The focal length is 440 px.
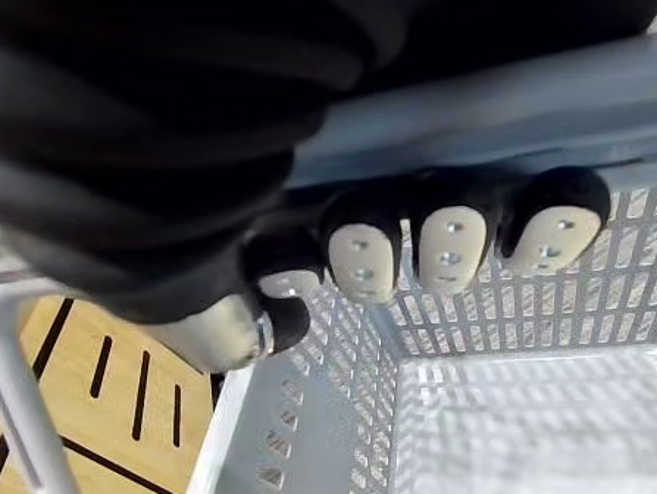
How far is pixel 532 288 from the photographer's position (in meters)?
0.290

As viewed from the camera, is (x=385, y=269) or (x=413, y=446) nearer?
(x=385, y=269)

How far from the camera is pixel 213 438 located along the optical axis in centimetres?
17.3

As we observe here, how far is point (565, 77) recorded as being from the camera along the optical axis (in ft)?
0.230

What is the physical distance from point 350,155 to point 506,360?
1.042 feet

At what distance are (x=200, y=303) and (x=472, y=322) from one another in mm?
291

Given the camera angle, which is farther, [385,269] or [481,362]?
[481,362]

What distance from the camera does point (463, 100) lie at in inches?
2.96

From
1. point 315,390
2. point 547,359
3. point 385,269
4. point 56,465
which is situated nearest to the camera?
point 385,269

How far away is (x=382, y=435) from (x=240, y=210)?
0.296m

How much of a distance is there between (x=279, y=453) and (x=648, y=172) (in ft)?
0.597

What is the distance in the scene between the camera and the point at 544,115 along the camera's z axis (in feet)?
0.239

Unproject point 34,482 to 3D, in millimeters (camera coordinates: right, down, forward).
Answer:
(-85, 69, 128)

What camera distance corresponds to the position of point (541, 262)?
0.091m

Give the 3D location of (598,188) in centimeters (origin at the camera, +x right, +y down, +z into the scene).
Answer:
(4.9, -1.0, 7.9)

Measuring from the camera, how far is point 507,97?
0.073 meters

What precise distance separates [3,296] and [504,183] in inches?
4.87

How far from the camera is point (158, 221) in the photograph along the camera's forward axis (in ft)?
0.198

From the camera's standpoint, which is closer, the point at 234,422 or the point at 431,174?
the point at 431,174

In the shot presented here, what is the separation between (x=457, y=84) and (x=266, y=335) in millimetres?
61

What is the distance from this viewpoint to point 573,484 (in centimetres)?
26.8

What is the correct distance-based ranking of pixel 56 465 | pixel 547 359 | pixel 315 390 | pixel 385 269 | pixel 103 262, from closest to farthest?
1. pixel 103 262
2. pixel 385 269
3. pixel 56 465
4. pixel 315 390
5. pixel 547 359

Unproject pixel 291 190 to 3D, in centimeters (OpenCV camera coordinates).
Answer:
(-0.7, -1.1, 9.0)
